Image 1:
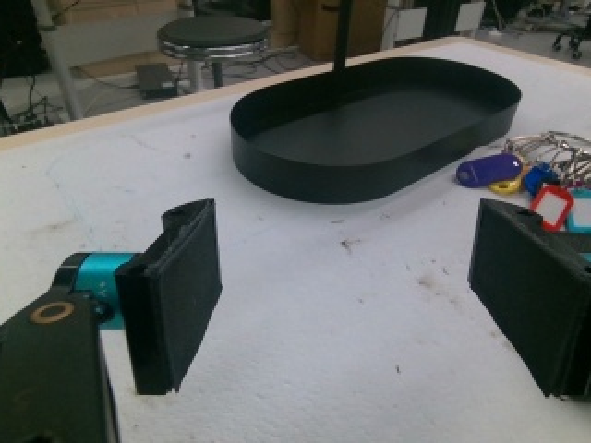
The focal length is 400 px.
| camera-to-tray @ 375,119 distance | 387mm. |
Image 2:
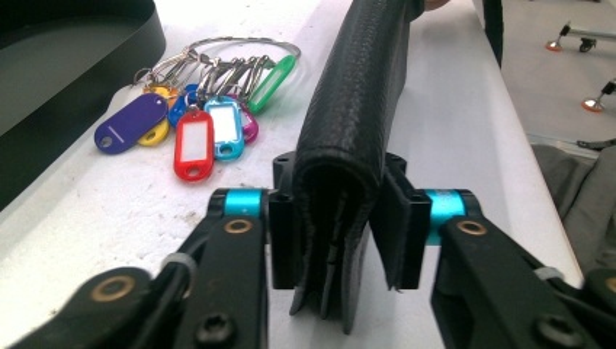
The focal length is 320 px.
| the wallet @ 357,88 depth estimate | 89mm. |
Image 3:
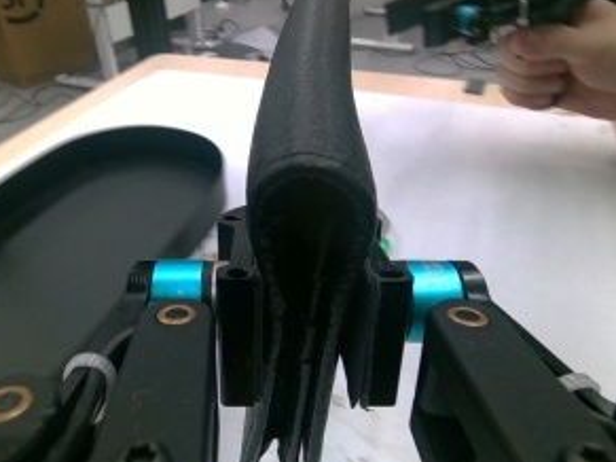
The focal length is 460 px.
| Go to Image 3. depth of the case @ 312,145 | 67mm. |
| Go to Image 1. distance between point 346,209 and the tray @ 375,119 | 156mm. |
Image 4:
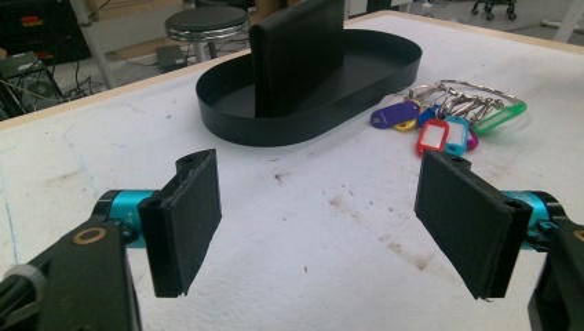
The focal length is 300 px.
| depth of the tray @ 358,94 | 295mm. |
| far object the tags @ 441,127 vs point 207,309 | The tags @ 441,127. |
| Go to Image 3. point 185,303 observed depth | 73mm. |
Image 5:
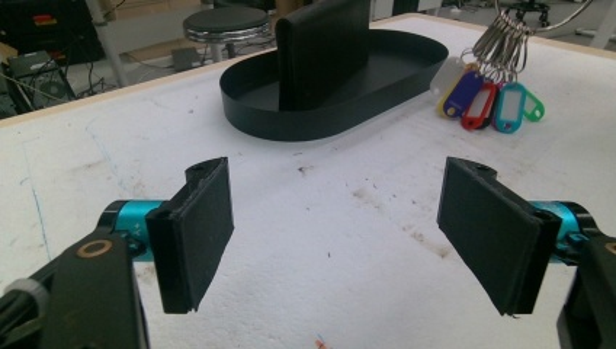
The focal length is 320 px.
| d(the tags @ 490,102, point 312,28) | 177mm. |
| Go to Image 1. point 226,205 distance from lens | 272mm. |
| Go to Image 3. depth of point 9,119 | 1906mm. |
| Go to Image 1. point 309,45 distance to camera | 2555mm. |
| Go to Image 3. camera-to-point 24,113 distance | 1958mm. |
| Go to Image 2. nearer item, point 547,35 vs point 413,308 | Point 413,308. |
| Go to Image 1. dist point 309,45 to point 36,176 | 2523mm. |
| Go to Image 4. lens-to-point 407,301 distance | 161mm. |
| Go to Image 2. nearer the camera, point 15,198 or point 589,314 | Point 589,314. |
